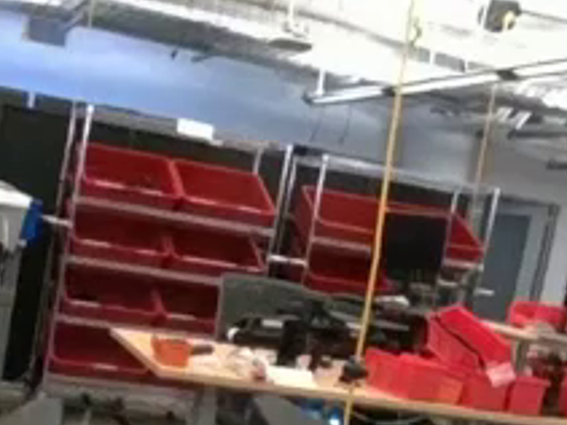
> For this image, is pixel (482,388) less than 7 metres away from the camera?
Yes
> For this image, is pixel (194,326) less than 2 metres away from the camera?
No
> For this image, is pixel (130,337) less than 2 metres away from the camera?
No
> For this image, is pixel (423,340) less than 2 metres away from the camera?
No
